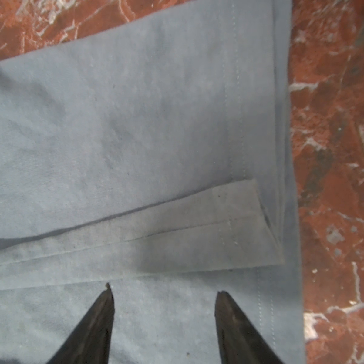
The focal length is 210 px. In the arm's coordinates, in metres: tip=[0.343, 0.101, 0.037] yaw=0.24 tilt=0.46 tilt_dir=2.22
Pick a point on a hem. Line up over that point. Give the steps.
Hem: pixel (200, 240)
Going straight down, the gripper lands at: (168, 275)
Gap right in the image ≈ 0.018 m
Gap up in the image ≈ 0.019 m
Image right, in the arm's axes = (cos(yaw), sin(yaw)) = (cos(0.24), sin(0.24)) = (0.971, 0.238)
Image up, in the arm's axes = (-sin(yaw), cos(yaw)) = (-0.238, 0.971)
Move = gap right × image right + gap up × image up = 0.018 × (0.971, 0.238) + 0.019 × (-0.238, 0.971) = (0.013, 0.023) m
New position = tip + move = (0.343, 0.101) + (0.013, 0.023) = (0.356, 0.124) m
Length of the move = √(0.013² + 0.023²) = 0.026 m
Already lined up (within 0.02 m)? 0.026 ≥ 0.02, so no
